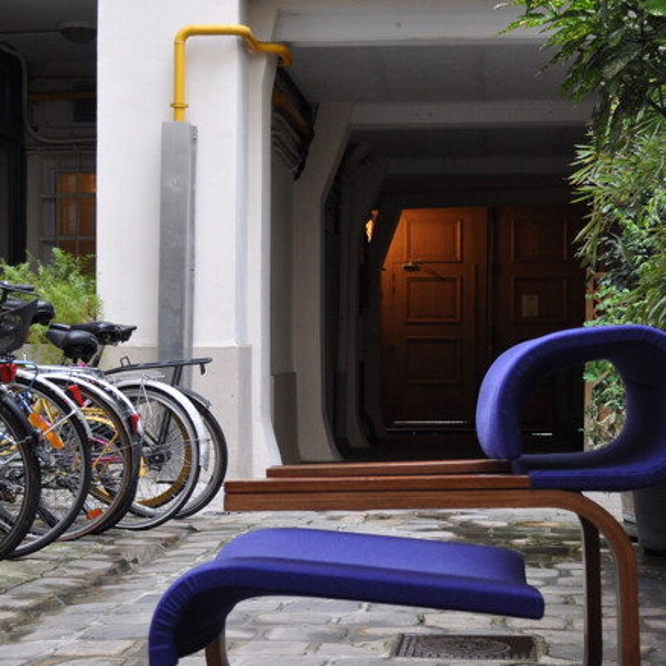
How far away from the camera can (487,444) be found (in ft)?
7.85

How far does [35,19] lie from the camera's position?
9.13m

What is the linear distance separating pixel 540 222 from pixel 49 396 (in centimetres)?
1062

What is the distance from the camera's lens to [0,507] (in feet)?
16.6

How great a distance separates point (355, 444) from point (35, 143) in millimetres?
4292

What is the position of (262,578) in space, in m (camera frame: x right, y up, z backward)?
(-0.12, -0.42, -2.20)

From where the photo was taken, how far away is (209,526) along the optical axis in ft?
22.0

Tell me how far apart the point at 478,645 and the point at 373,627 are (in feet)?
1.39

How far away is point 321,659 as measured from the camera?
3511mm

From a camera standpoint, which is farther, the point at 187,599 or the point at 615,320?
the point at 615,320

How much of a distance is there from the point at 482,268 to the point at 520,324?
31.8 inches

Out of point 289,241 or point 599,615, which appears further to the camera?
point 289,241

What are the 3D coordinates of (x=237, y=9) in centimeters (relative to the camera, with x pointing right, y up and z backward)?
(-56, 190, -781)

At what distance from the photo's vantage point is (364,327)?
13900 millimetres

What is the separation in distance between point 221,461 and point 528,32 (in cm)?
361

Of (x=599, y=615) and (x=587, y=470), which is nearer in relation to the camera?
(x=587, y=470)

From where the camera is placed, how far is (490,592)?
218 cm

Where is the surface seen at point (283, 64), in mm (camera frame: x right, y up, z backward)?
(-308, 1683, -8298)

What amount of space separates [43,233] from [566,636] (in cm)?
741

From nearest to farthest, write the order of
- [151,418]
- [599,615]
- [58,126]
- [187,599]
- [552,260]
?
[187,599]
[599,615]
[151,418]
[58,126]
[552,260]

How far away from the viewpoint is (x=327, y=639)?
380 cm

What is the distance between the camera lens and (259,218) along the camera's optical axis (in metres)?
8.25

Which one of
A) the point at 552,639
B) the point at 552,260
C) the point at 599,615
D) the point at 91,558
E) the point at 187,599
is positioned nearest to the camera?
the point at 187,599
